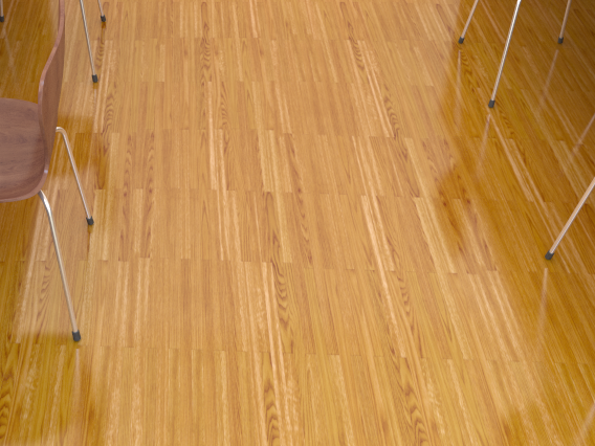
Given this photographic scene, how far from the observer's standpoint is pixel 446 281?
7.77 ft

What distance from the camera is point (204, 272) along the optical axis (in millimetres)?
2333

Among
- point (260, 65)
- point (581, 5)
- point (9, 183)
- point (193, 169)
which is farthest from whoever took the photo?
point (581, 5)

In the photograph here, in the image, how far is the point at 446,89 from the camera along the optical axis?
10.1 ft

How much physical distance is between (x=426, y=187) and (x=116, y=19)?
1361 mm

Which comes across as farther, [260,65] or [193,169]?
[260,65]

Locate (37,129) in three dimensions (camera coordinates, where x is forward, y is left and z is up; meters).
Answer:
(2.11, 0.60, 0.22)

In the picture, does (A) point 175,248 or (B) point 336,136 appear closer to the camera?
(A) point 175,248

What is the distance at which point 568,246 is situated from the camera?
2502mm

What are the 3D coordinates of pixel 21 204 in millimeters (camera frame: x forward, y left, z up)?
(2485, 749, 49)

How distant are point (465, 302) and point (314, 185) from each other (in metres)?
0.56

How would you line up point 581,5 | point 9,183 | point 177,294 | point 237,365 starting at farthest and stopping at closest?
point 581,5 > point 177,294 > point 237,365 > point 9,183

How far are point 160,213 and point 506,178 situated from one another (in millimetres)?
1000

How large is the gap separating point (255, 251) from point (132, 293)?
34 centimetres

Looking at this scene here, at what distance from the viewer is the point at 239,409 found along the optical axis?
2018 millimetres

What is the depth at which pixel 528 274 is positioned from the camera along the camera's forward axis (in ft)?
7.89

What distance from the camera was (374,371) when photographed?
2.13m

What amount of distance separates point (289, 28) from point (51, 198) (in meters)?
1.21

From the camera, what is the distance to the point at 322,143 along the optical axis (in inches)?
110

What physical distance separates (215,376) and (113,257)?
0.47 meters

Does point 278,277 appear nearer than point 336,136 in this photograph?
Yes

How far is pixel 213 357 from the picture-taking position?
2125 mm

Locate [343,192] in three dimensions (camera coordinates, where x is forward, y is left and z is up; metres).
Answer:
(2.62, -0.13, 0.09)
